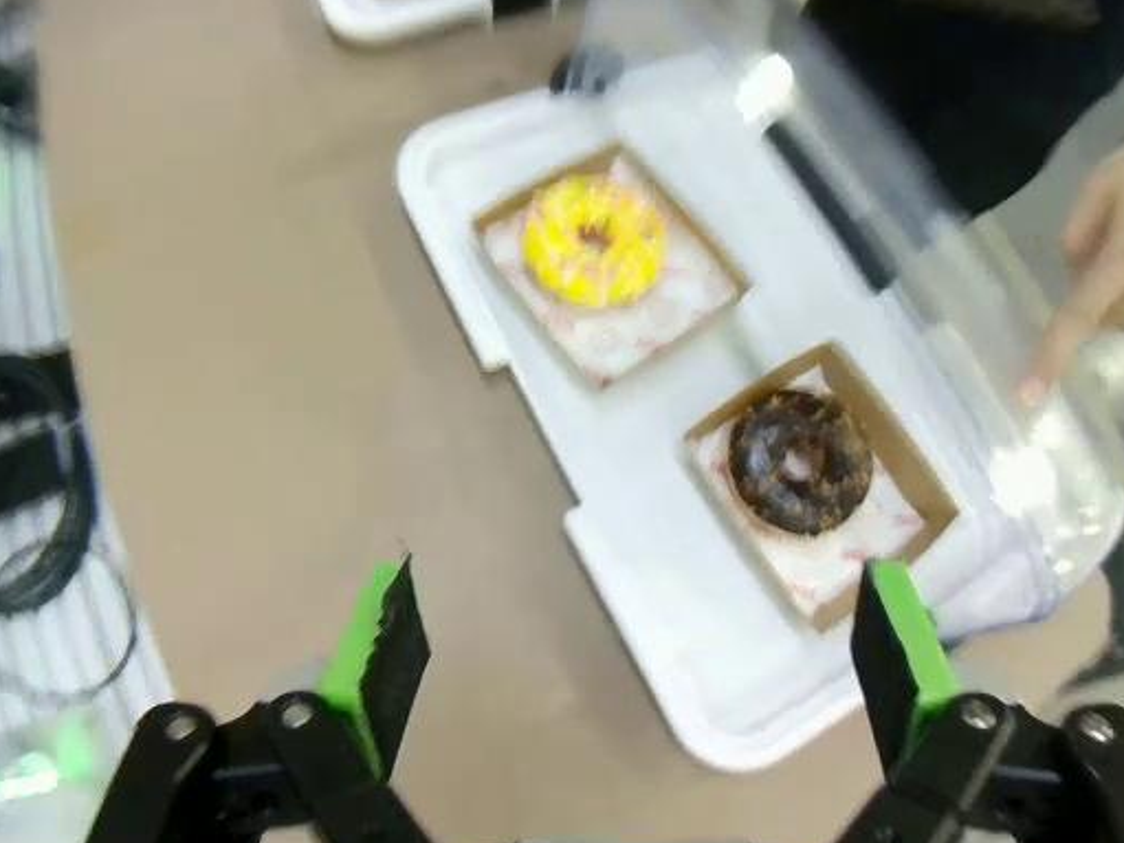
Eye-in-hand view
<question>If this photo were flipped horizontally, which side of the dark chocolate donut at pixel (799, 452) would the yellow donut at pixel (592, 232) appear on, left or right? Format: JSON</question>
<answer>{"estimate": "right"}</answer>
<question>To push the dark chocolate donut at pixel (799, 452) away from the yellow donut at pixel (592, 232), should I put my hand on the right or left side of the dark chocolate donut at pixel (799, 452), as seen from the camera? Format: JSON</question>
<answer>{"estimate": "left"}</answer>
